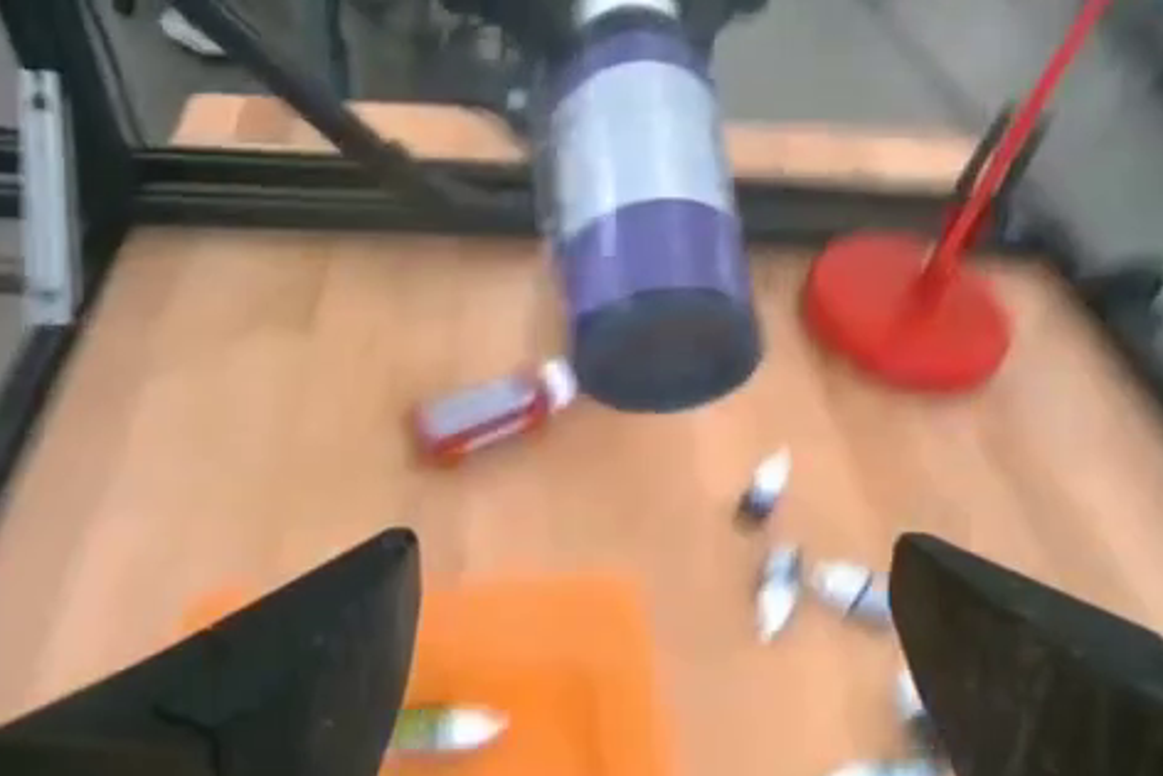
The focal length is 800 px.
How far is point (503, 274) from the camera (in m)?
0.567
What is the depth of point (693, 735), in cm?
37.1
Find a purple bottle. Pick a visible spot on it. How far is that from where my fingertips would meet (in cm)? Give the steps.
Where the fingertips would meet: at (655, 578), depth ≈ 10.9 cm
Purple bottle: at (639, 208), depth ≈ 13.5 cm
Ahead = object depth - fingertip depth = 13.5 - 10.9 = 2.6 cm
Right of the fingertips ≈ 0.0 cm
Down from the fingertips ≈ -5.8 cm
Total distance = sqrt(ahead^2 + right^2 + down^2) = sqrt(2.6^2 + 0.0^2 + (-5.8)^2) = 6.4 cm
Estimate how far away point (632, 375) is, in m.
0.140
